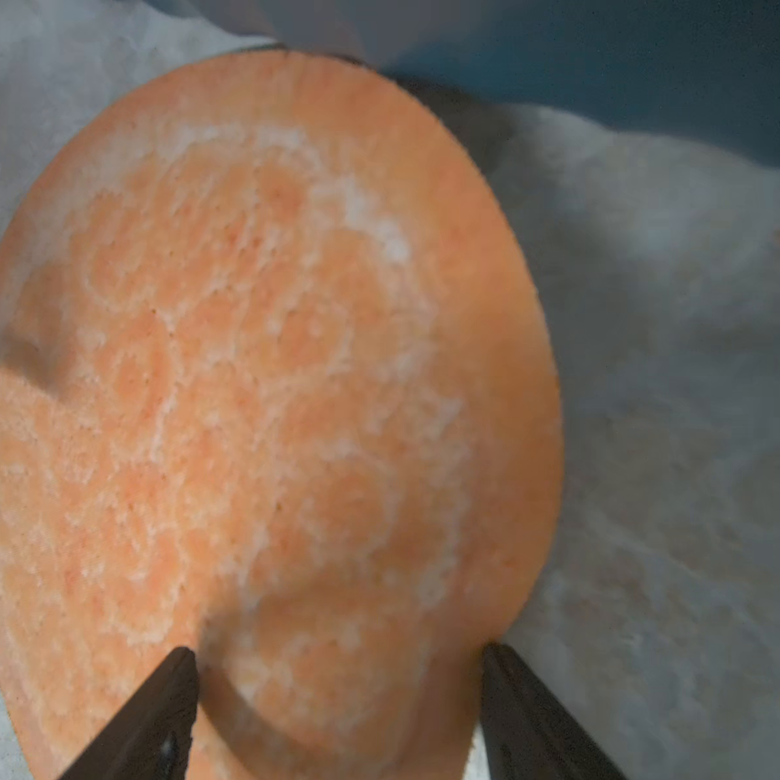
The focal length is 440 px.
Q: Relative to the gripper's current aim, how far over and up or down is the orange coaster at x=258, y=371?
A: Shift 2 cm left and 5 cm up.
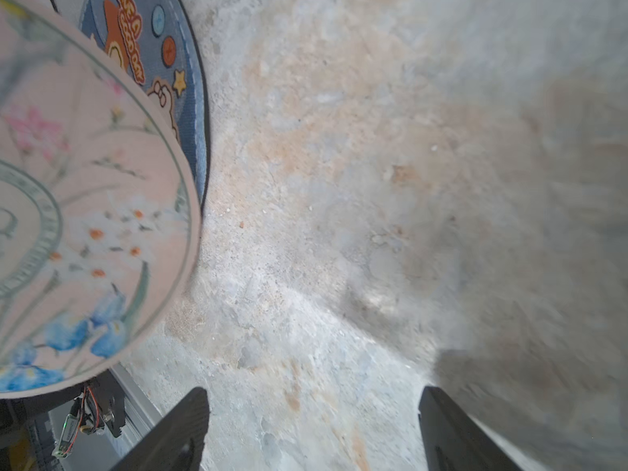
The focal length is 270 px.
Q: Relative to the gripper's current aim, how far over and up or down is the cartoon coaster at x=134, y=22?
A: Shift 12 cm left and 13 cm up.
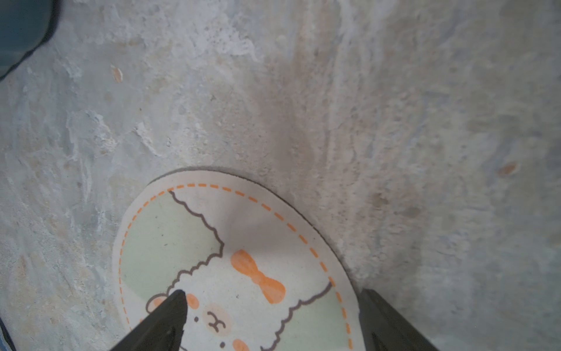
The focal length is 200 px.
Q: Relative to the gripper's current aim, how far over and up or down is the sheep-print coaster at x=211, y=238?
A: Shift 4 cm left and 1 cm up.
